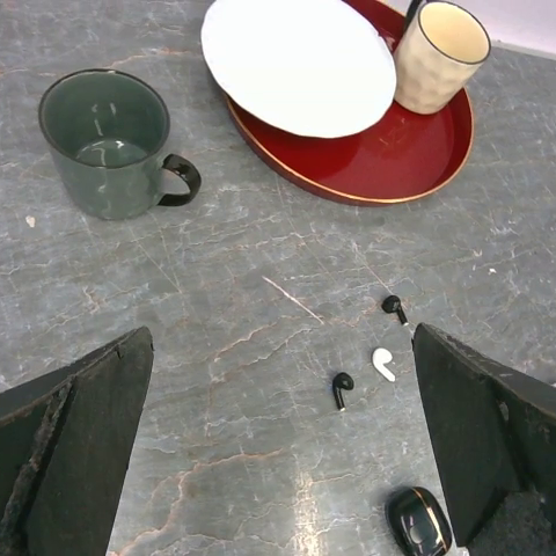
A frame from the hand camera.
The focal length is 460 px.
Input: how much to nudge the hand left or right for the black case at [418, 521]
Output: 0.103 m to the right
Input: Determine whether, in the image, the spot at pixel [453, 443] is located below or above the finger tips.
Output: Below
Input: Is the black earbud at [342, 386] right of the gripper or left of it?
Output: Right
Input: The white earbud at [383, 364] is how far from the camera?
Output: 0.414 m
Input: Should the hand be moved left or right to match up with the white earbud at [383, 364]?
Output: Right
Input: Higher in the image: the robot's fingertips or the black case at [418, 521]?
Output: The robot's fingertips
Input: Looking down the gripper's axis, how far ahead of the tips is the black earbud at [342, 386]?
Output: 0.096 m
